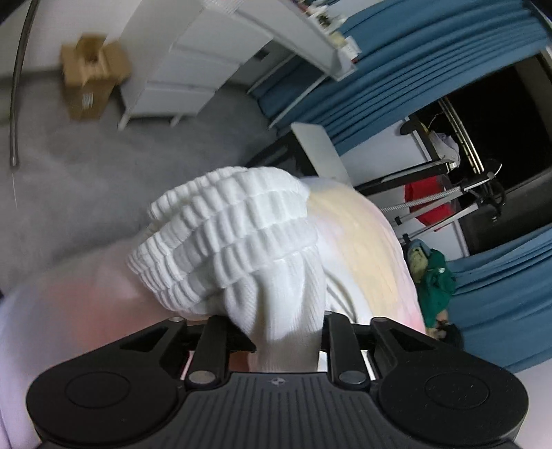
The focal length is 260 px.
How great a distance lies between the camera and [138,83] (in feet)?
2.79

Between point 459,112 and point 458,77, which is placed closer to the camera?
point 458,77

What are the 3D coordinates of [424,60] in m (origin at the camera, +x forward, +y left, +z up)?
(1.425, -1.158, 1.397)

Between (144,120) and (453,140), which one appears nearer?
(144,120)

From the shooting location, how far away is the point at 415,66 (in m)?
1.48

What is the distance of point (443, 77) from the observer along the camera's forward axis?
1400 mm

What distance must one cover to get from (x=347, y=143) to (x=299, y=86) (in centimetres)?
61.8

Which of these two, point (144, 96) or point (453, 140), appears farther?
point (453, 140)

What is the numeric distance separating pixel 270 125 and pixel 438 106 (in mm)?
1628

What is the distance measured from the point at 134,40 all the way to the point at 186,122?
59.7 centimetres

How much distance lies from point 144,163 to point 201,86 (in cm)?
44.9

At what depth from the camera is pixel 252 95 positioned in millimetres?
2001

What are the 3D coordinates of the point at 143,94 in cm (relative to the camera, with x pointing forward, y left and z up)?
(87.7, 56.3, 61.5)

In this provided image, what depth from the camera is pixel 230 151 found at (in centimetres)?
151.1

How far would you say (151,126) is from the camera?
3.692ft

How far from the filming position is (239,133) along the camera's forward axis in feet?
5.39

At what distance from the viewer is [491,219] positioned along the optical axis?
65.39 inches
